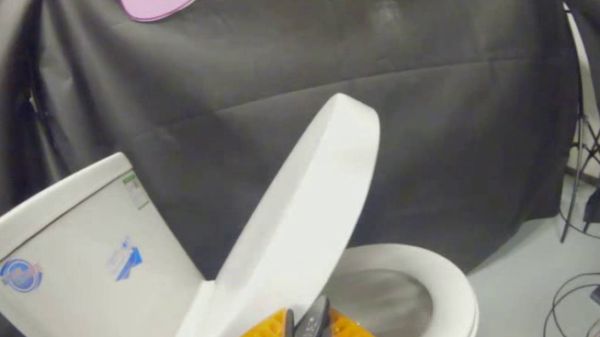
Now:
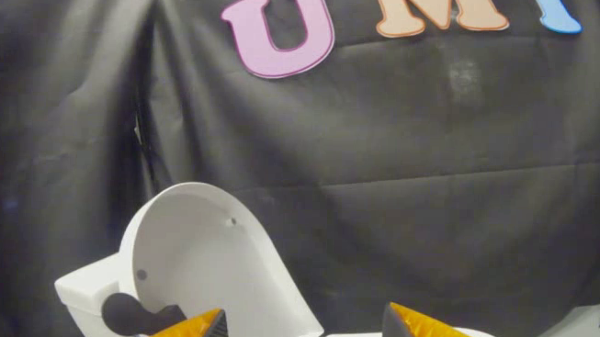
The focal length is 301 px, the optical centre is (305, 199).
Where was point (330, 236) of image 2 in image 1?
[236, 165]
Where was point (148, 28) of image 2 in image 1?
[36, 5]
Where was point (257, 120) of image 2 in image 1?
[145, 63]
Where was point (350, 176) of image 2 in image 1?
[243, 99]
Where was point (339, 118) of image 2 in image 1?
[223, 44]
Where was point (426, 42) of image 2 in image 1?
out of view
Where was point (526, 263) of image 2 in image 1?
[454, 169]
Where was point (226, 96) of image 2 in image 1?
[114, 47]
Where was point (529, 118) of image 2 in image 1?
[430, 19]
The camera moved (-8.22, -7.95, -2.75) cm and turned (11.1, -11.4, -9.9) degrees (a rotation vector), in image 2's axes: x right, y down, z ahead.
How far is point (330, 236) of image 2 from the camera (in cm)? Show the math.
Match in image 1: (236, 165)
Lens distortion: small
Corrected for the turn = (236, 165) rotated by (-11.1, 11.4, 9.9) degrees = (299, 218)
Shift in x = 299 - 330 = -31 px
Pixels from centre = 299 - 305 = -6 px
Depth = (focal length * move right - pixels from centre * move ahead) / shift = (301 * (-8.22) - (-6) * (-2.75)) / (-31) = (-2474.22 - 16.5) / (-31) = -2490.72 / (-31) = 80.3 cm
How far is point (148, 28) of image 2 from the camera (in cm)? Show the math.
Match in image 1: (36, 5)
Lens distortion: too large to triangulate
Depth ~ 68.6 cm
